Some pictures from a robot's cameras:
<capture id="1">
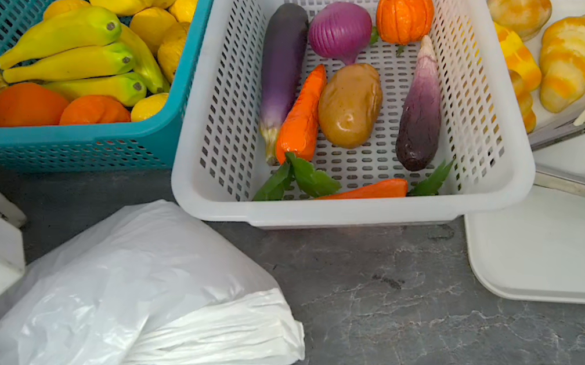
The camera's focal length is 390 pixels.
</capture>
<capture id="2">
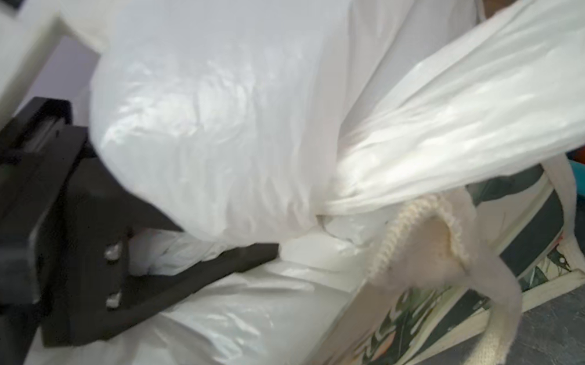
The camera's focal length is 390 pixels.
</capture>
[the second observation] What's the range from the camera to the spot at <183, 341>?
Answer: 15.6cm
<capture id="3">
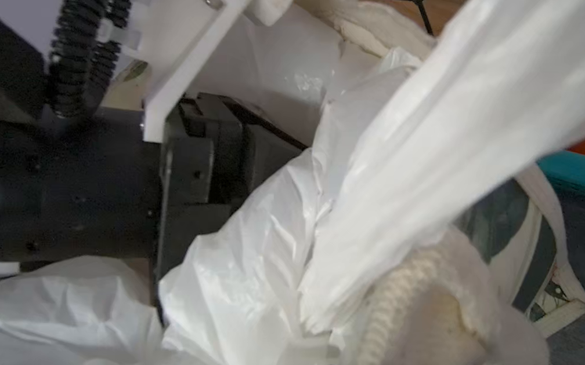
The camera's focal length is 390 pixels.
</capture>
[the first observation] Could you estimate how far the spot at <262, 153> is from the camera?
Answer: 41.5cm
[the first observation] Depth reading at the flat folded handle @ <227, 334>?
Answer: 23.9cm
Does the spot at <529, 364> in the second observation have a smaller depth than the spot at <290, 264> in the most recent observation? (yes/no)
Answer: no
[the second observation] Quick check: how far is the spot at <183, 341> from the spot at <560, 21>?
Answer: 15.2cm
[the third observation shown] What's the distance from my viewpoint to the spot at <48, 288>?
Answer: 14.4cm
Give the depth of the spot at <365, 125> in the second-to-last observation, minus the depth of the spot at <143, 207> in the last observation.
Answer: -5.4cm
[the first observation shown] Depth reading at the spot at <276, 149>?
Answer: 39.1cm
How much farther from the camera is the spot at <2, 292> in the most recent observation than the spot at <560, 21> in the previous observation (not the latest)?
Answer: 7.8cm
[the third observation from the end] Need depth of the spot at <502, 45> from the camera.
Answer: 40.5cm
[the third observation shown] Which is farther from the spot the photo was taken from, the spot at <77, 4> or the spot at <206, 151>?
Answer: the spot at <206, 151>
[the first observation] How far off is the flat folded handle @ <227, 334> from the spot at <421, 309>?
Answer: 17.1cm
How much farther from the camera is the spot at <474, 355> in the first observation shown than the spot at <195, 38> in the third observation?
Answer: 17.7cm
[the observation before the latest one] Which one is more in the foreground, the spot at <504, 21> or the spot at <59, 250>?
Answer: the spot at <504, 21>
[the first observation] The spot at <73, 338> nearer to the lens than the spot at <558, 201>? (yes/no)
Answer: yes
